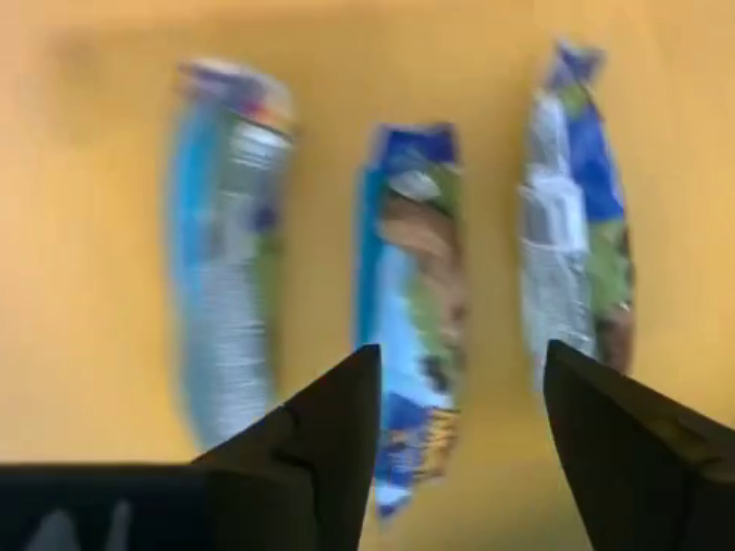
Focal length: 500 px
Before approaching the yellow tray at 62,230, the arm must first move 12.1 cm left and 1.6 cm up.
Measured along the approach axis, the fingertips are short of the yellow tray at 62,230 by 5.4 cm.
